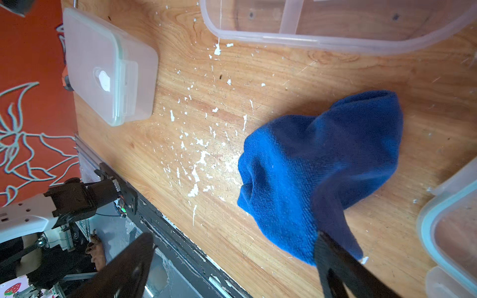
Q1. Would the blue cloth at x=313, y=164 be cut away before the middle if you cropped the photo bit by bit from its left side? Answer in JSON.
A1. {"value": "no"}

Q2. Would pushing the lid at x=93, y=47 toward the gripper mean moving it leftward in the camera's view? Answer in JSON.
A2. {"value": "no"}

Q3. To centre the lid in the photo, should the lid be slid right or left, as seen from the camera? Answer in JSON.
A3. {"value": "right"}

